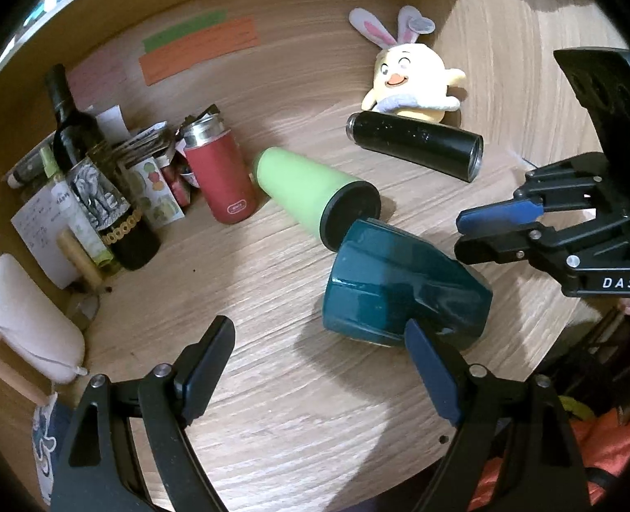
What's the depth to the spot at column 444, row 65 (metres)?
0.340 m
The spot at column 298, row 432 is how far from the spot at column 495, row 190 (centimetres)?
33.1 cm
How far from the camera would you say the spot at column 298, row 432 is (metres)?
0.127 m
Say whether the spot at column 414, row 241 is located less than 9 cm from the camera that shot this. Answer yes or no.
No
